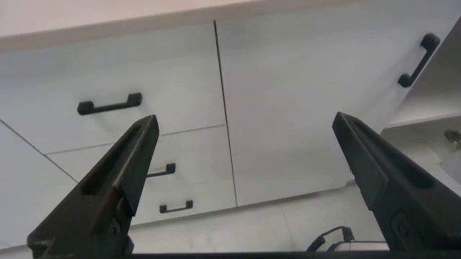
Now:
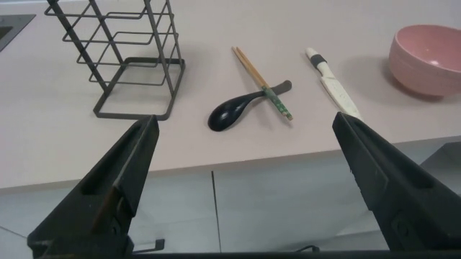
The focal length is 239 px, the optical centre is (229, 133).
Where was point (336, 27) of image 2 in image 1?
out of view
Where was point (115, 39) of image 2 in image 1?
out of view
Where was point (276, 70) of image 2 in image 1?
out of view
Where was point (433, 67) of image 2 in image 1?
out of view
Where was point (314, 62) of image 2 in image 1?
out of view
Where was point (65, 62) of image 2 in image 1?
out of view
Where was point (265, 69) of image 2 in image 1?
out of view
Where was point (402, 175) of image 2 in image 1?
on the gripper
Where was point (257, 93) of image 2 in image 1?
out of view
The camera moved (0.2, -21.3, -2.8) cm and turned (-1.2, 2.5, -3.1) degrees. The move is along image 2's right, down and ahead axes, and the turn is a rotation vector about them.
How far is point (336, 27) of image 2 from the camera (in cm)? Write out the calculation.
Match in image 1: out of view, so can't triangulate
Depth: about 60.1 cm
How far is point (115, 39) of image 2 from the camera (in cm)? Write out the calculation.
Match in image 1: out of view, so can't triangulate
Depth: about 53.0 cm
